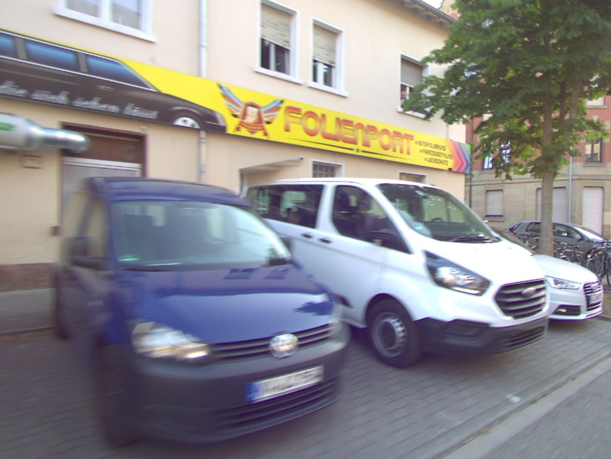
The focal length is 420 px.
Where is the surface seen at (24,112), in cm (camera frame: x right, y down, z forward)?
(-455, -184, 720)

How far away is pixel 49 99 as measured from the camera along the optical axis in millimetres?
7203

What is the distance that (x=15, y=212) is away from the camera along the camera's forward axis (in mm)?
7152

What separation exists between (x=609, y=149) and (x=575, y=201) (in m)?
3.84

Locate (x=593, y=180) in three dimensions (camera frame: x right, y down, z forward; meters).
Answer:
(18.64, -3.07, 26.25)

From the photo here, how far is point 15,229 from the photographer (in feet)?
23.5

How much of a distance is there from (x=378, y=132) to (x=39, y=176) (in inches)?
322

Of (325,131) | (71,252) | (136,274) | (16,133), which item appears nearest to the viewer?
(136,274)

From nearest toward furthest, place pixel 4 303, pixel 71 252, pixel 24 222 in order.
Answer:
pixel 71 252 < pixel 4 303 < pixel 24 222

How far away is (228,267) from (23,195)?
563cm

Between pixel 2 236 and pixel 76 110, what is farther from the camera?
pixel 76 110

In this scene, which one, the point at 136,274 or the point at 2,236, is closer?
the point at 136,274

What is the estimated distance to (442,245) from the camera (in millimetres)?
4070

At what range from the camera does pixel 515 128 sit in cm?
998

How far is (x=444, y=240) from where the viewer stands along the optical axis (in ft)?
13.7

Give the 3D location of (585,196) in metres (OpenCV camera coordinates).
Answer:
(18.14, -2.07, 26.33)

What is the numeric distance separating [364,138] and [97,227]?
26.9 ft

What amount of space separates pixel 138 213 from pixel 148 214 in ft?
0.35

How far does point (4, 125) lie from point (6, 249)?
6.21 ft

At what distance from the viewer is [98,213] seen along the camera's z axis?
4.81 meters

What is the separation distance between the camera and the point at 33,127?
269 inches

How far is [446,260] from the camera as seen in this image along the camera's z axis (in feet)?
13.0

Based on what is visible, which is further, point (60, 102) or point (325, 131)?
point (325, 131)
